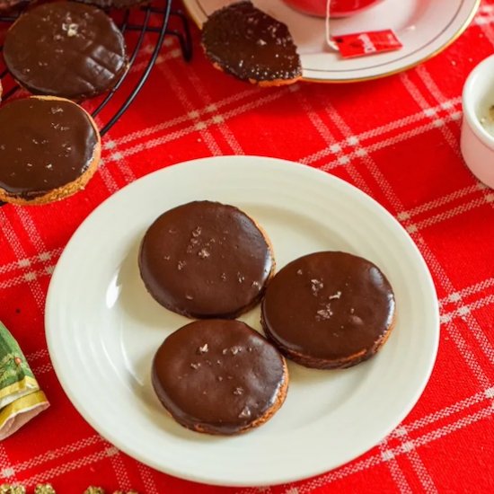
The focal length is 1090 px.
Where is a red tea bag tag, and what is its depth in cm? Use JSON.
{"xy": [366, 43], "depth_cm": 55.2}
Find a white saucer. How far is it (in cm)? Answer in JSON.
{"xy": [137, 326], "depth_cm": 47.4}
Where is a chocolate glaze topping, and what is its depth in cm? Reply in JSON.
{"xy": [218, 375], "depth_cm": 43.9}
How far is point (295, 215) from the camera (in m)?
0.498
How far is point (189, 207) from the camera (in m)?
0.479
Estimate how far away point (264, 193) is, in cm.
49.9
